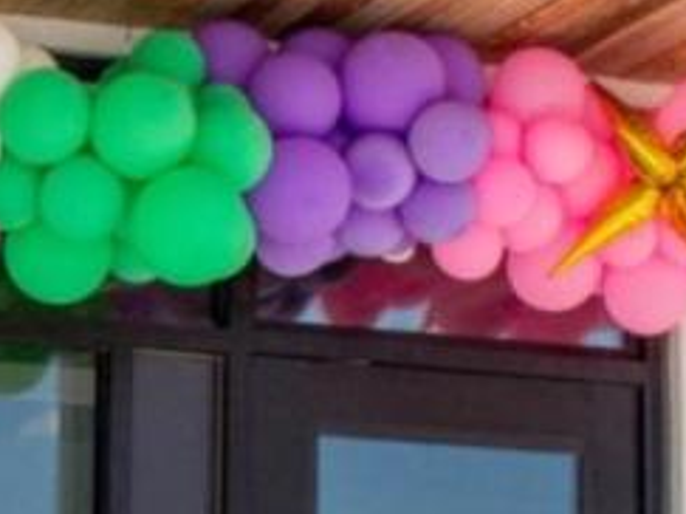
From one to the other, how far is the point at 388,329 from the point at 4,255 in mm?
919

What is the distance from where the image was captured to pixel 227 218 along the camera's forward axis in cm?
635

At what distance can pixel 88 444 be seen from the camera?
22.5 feet

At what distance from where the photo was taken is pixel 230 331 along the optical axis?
693 cm

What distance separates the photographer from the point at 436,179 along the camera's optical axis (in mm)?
6629

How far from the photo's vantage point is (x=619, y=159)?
6.81m

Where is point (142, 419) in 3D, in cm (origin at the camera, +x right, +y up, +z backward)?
(-39, -32, -684)

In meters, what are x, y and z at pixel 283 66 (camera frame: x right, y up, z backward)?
(-0.11, 0.36, -6.55)

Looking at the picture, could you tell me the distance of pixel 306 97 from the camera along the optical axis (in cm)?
652

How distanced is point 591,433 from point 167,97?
4.82 feet

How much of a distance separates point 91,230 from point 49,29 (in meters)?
0.70

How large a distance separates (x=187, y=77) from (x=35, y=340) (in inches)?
26.1

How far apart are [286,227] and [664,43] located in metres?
0.97

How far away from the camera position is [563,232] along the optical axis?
682 centimetres

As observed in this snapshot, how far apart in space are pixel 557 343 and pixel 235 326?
28.8 inches

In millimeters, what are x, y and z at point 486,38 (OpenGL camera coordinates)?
(285, 438, -6985)

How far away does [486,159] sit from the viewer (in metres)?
6.66

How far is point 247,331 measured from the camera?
6.95m
